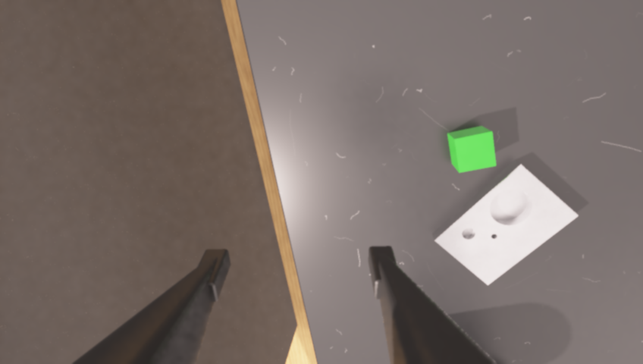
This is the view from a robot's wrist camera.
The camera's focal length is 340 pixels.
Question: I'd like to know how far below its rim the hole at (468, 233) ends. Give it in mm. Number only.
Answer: 7

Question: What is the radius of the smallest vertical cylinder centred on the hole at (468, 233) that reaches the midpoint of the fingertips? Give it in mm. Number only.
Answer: 137

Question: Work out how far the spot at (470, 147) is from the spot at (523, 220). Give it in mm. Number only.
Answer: 87

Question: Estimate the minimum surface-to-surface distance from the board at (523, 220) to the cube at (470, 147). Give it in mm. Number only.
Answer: 20

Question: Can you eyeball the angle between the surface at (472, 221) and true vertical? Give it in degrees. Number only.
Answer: 90

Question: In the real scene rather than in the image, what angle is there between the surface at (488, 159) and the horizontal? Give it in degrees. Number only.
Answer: 0

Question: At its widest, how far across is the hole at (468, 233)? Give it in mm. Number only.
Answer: 11

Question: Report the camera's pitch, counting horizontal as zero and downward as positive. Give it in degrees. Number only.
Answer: 70

